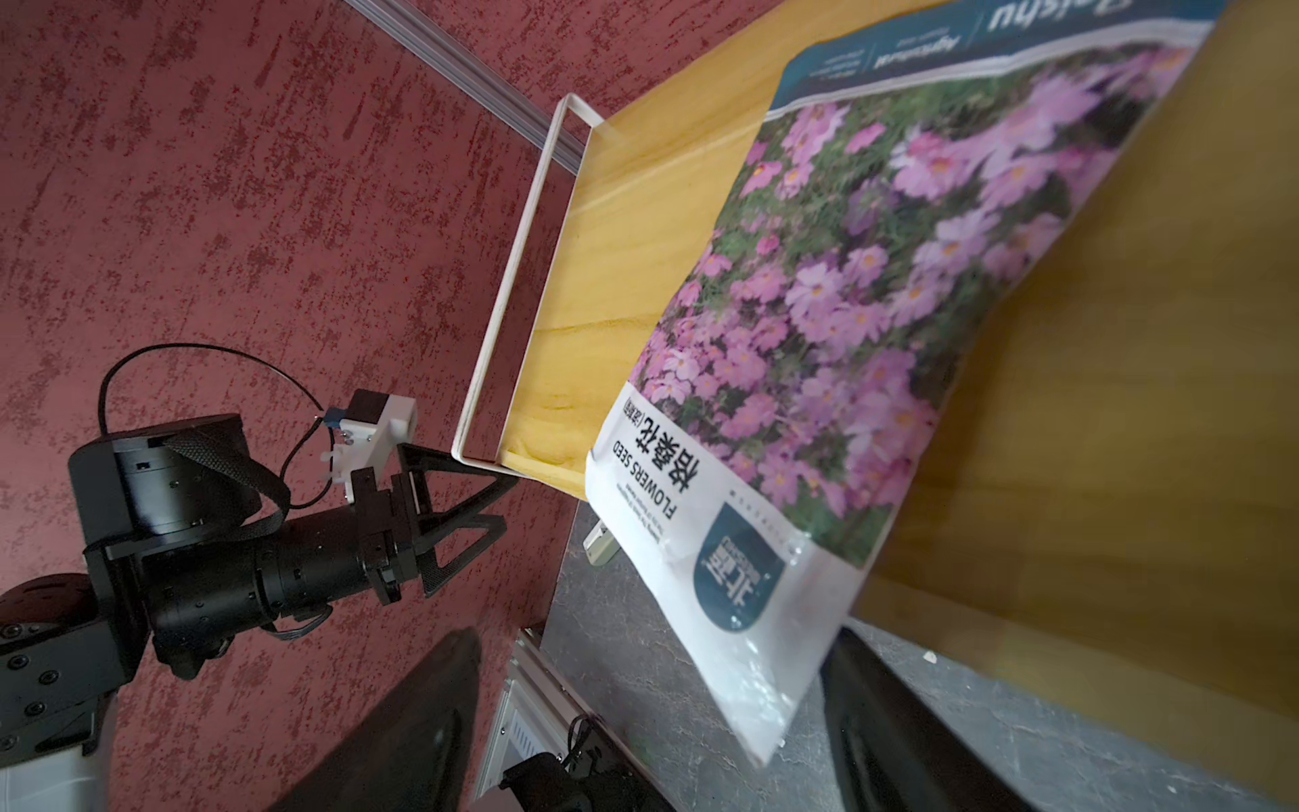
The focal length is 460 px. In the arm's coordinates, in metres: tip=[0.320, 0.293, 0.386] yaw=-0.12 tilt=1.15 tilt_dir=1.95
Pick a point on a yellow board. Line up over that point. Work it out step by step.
Yellow board: pixel (1089, 559)
Going straight down, the gripper lands at: (745, 656)
Error right in the image ≈ 0.072 m
Error up in the image ≈ 0.015 m
Image right, in the arm's axes = (cos(yaw), sin(yaw)) = (cos(-0.12), sin(-0.12)) = (0.993, -0.120)
Image up, in the arm's axes = (-sin(yaw), cos(yaw)) = (0.120, 0.993)
Move = error right · image right + error up · image up = 0.072 · (0.993, -0.120) + 0.015 · (0.120, 0.993) = (0.073, 0.006) m
Target = tip + move = (0.320, 0.293) + (0.073, 0.006) = (0.393, 0.299) m
Length of the move = √(0.073² + 0.006²) = 0.073 m
Lined up to begin with (within 0.02 m)? 0.073 ≥ 0.02, so no
